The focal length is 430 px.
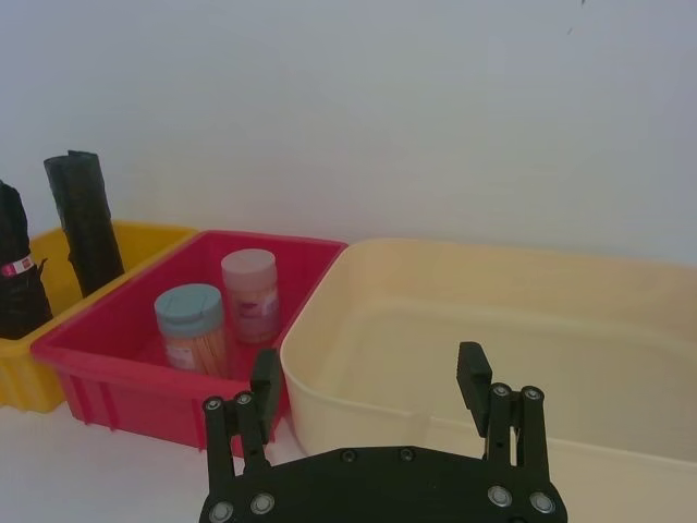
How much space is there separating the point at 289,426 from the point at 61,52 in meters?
0.504

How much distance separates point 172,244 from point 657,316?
0.497m

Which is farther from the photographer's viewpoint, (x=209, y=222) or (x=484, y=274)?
(x=209, y=222)

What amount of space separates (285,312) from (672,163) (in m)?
0.406

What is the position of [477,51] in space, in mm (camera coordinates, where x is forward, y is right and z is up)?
(405, 121, 200)

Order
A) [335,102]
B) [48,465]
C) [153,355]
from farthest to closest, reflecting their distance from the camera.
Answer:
1. [335,102]
2. [153,355]
3. [48,465]

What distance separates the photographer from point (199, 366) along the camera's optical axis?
13.02 inches

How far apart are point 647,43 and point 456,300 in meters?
0.287

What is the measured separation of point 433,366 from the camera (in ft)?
1.266

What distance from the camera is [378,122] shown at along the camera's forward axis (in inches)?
18.04

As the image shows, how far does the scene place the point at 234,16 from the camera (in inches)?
17.45

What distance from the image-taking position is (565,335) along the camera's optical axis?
16.65 inches

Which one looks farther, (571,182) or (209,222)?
(209,222)

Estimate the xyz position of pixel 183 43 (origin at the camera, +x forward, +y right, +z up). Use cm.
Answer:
(46.5, -18.3, 23.9)

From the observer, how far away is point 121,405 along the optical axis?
302mm

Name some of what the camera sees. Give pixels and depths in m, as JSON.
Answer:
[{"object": "cream tub", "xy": [610, 328], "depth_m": 0.428}]

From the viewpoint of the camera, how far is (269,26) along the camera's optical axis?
44.0 cm

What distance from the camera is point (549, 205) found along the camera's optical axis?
453 millimetres
